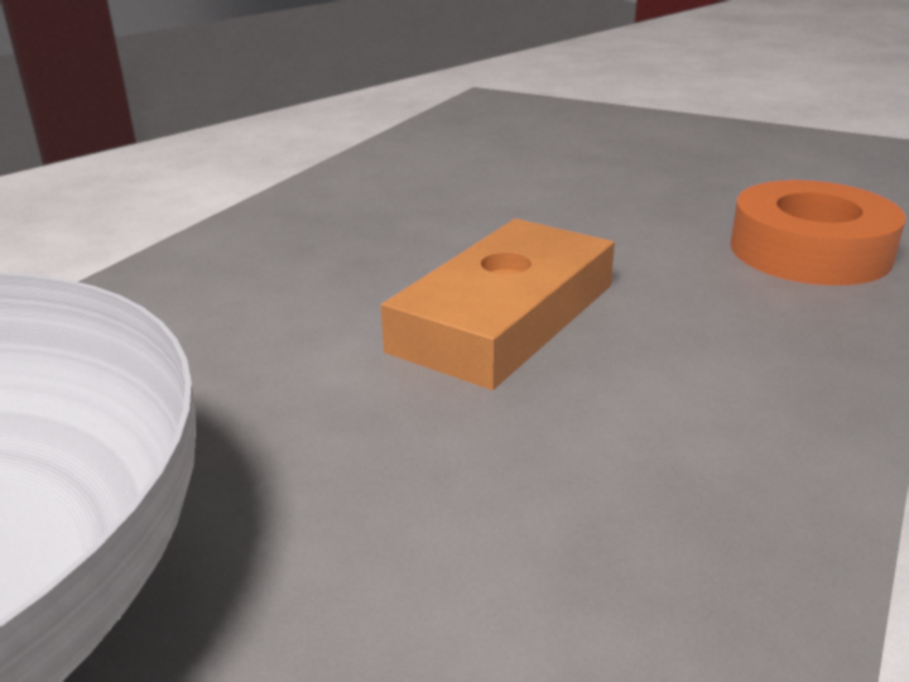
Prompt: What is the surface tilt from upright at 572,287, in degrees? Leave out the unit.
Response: 0

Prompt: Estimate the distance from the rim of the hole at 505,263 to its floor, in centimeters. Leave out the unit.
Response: 0.7

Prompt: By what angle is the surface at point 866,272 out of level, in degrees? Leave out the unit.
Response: 90

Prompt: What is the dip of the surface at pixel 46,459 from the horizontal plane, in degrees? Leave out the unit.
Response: 31

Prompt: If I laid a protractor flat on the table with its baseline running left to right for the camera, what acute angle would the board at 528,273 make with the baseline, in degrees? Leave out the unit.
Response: 56

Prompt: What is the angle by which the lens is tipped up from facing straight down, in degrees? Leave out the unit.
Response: 60

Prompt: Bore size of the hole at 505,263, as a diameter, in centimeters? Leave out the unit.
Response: 1.8

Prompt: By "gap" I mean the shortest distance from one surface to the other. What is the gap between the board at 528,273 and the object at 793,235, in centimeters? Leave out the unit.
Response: 5.9

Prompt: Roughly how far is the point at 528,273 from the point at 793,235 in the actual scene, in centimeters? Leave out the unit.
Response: 10.5

